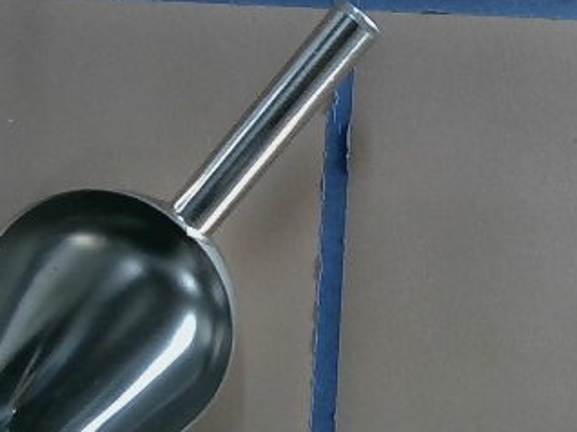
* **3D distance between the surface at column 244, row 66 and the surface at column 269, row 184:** 50 millimeters
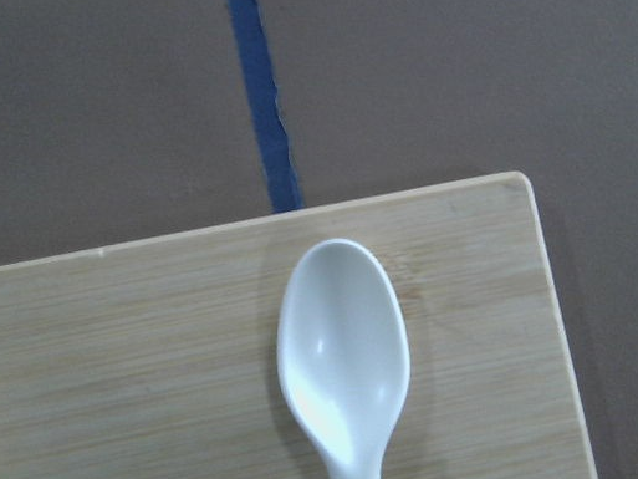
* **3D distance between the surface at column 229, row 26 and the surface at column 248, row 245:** 71 millimeters
